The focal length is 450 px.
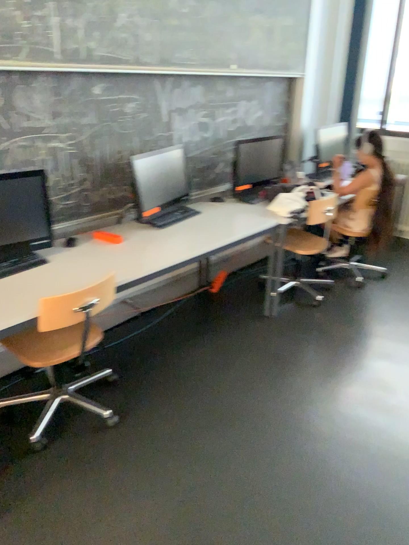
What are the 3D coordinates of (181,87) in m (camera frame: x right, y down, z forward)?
(-0.15, -1.21, 3.05)

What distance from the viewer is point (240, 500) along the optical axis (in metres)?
1.84

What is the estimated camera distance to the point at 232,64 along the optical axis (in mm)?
3201

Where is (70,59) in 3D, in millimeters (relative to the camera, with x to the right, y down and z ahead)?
(-676, -1050, 2297)

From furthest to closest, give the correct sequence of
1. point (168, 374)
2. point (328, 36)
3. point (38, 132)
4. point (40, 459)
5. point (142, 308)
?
1. point (328, 36)
2. point (142, 308)
3. point (168, 374)
4. point (38, 132)
5. point (40, 459)

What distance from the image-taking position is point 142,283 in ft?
7.20

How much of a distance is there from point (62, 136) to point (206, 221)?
3.33 ft

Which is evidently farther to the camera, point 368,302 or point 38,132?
point 368,302

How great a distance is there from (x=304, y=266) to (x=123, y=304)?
4.75 ft

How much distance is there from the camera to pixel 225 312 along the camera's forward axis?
333 cm

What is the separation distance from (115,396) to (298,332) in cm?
133

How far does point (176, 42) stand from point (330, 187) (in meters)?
1.52

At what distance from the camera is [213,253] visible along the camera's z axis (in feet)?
8.44

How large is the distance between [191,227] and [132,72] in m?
0.97

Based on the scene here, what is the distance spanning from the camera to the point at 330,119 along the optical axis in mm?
4477

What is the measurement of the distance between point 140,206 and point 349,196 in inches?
65.4

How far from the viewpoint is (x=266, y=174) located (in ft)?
11.7

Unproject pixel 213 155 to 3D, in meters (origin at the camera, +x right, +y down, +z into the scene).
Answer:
(0.07, -0.86, 3.50)

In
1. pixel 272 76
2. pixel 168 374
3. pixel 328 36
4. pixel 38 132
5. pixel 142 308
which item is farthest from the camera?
pixel 328 36

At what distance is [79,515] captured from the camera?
69.4 inches

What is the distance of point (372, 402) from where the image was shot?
2.43 metres

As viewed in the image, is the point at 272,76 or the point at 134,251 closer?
the point at 134,251
